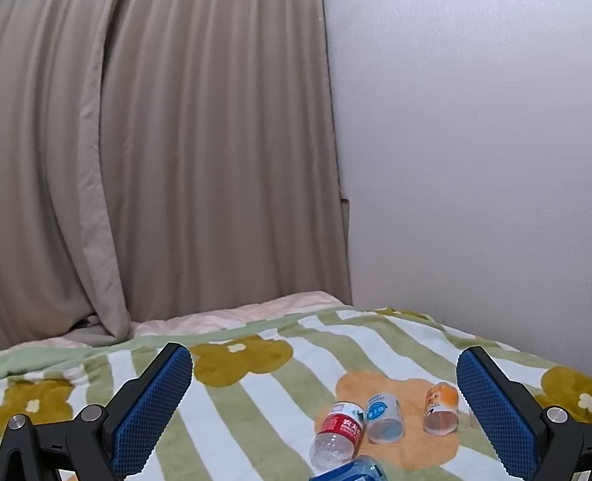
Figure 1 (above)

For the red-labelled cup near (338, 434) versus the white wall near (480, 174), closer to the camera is the red-labelled cup.
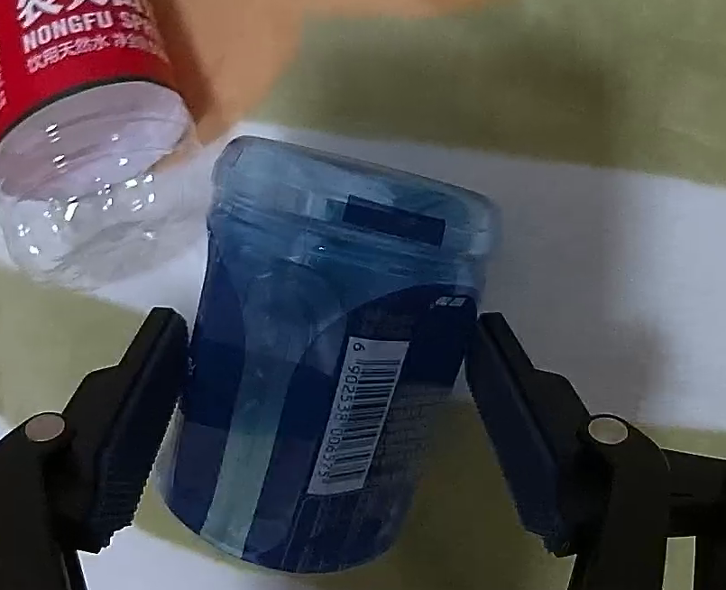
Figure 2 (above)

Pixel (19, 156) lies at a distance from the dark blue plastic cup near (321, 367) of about 102 mm.
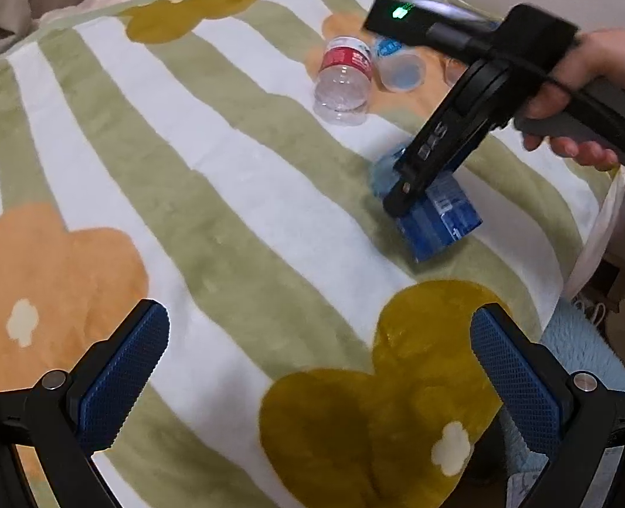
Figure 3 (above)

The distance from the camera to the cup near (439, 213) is 244 mm.
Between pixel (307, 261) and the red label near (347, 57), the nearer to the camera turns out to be pixel (307, 261).
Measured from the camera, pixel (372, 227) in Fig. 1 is 1196 mm away.
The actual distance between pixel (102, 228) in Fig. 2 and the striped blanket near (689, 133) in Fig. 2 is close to 175 mm.
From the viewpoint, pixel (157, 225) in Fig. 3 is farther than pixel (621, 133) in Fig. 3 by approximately 161 mm.
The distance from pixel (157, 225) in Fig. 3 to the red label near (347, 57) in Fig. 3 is 275 mm.
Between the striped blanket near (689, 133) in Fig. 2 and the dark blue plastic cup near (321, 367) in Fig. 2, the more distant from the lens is the striped blanket.
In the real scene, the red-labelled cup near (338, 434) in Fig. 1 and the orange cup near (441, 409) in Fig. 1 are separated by 168 mm, point to point.
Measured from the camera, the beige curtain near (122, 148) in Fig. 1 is 961 mm away.
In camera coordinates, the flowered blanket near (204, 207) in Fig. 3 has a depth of 311 mm.
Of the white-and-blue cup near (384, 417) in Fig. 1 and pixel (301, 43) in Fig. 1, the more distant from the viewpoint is pixel (301, 43) in Fig. 1.
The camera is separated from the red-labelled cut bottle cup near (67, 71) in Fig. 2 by 122 mm.
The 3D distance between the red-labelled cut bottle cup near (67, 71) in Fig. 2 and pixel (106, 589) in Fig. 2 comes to 189 mm.
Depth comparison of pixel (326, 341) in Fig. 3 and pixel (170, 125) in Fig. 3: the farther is pixel (170, 125) in Fig. 3.
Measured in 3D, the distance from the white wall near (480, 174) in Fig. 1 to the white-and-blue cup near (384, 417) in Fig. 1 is 707 mm.
